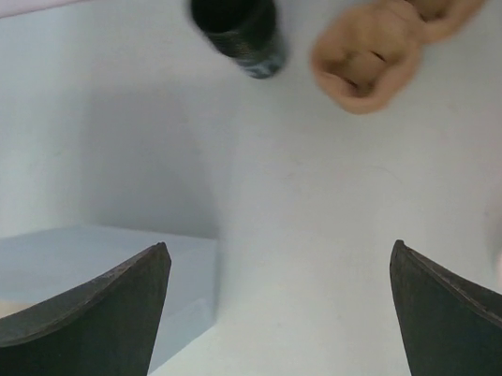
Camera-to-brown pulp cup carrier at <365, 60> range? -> 18.7 inches.
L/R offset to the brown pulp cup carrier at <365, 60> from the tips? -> Right by 3.9 inches.
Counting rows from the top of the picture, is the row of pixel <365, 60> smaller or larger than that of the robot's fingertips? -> Smaller.
